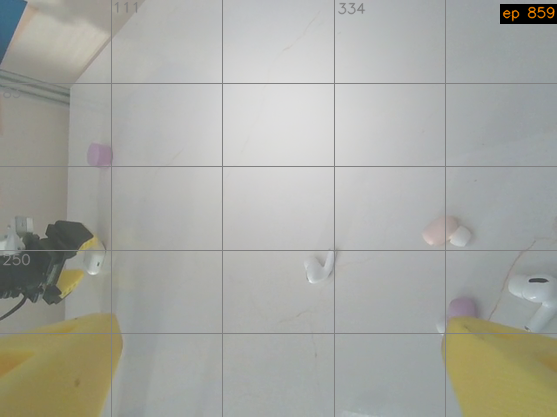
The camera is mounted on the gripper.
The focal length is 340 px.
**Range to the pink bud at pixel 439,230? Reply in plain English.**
Its depth is about 21.0 cm.

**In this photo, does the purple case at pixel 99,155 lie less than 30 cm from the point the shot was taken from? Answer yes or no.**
No

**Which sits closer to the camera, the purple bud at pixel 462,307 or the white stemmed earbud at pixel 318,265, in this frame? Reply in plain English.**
Looks like the purple bud.

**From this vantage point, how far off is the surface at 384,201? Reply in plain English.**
About 24.8 cm from the camera.

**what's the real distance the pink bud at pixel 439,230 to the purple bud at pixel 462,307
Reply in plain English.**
Looks like 4.7 cm.

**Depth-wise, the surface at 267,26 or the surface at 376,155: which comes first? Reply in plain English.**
Closer: the surface at 376,155

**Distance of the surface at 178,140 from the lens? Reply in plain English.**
44.7 cm.

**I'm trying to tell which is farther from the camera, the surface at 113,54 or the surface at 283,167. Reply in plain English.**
The surface at 113,54 is further away.

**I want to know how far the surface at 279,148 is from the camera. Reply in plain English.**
Depth: 32.2 cm.

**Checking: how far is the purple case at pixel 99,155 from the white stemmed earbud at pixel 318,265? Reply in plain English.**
Roughly 47.4 cm.

